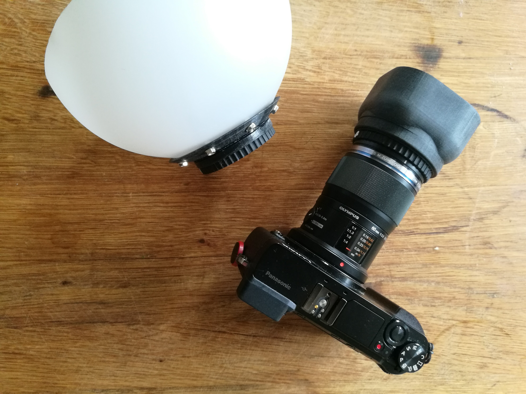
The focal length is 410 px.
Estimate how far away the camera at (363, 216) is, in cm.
26.6
